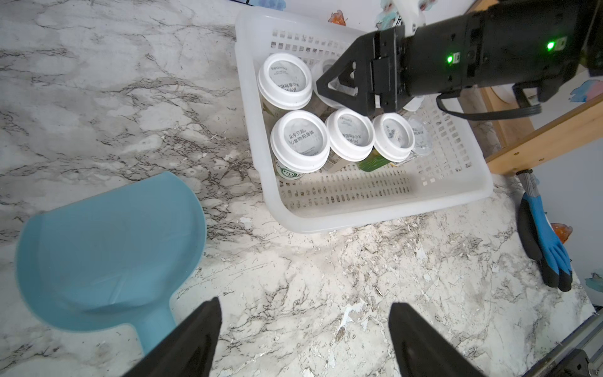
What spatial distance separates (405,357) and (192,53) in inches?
16.25

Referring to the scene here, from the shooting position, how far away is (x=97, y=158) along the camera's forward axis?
0.236 m

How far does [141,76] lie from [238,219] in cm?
22.5

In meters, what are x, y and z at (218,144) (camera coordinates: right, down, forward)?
(-0.118, -0.061, 0.292)

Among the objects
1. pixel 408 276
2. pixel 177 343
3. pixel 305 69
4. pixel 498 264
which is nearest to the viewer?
pixel 177 343

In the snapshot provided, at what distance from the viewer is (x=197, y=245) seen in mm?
232

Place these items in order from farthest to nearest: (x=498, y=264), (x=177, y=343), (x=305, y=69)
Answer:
(x=498, y=264), (x=305, y=69), (x=177, y=343)

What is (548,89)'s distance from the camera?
5.88 inches

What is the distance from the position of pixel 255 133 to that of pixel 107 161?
0.183 metres

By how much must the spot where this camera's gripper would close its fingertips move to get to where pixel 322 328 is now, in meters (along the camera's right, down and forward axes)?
(0.023, 0.109, 0.170)

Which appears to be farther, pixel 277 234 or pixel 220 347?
pixel 277 234

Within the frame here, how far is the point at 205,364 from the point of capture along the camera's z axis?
0.269ft

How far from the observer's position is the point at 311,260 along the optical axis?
28.8cm

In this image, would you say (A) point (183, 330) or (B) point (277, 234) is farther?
(B) point (277, 234)

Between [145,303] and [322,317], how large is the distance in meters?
0.195

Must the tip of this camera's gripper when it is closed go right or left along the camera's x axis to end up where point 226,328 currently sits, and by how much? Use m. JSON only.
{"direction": "left", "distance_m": 0.084}

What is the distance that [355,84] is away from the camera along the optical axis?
217mm

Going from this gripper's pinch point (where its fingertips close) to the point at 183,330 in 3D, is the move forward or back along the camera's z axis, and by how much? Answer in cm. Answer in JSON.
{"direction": "back", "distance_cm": 2.2}

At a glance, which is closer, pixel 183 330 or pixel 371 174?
pixel 183 330

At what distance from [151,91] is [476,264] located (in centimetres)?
60.1

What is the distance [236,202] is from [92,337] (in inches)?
6.90

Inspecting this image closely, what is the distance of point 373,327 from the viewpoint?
289 millimetres

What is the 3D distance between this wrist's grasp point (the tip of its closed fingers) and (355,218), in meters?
0.124

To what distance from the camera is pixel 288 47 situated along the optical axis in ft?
0.965

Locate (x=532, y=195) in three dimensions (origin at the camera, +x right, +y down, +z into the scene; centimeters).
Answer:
(53.4, 0.8, 49.3)

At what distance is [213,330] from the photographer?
89 millimetres

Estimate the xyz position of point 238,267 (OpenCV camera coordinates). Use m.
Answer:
(-0.079, 0.085, 0.253)
